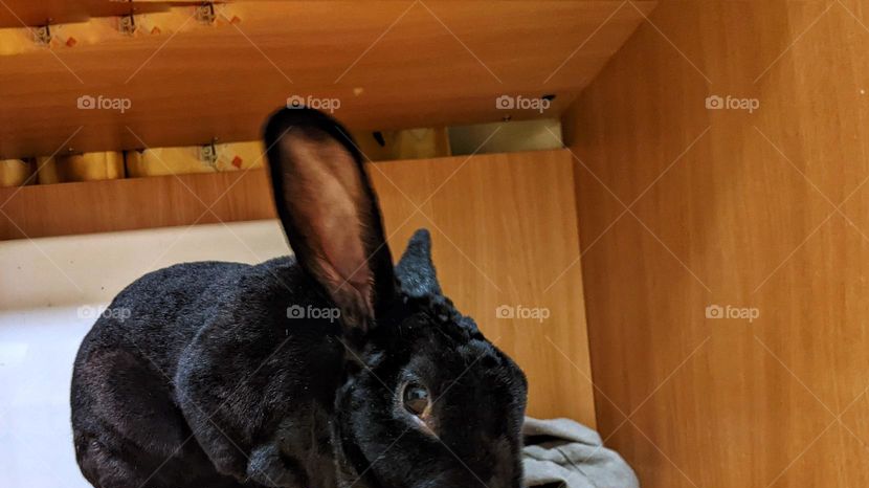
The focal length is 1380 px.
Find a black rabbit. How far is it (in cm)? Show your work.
Position in the image: (306, 379)
Endpoints: (83, 345), (522, 411)
Apparent span = sqrt((522 - 83)**2 + (411 - 345)**2) = 444 px
True span ~ 31.0 cm
Distance from the camera = focal length * true span / apparent span = 1380 * 31.0 / 444 = 96.4 cm
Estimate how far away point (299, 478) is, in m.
0.97
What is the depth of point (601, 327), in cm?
121.5
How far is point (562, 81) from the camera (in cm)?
123.4
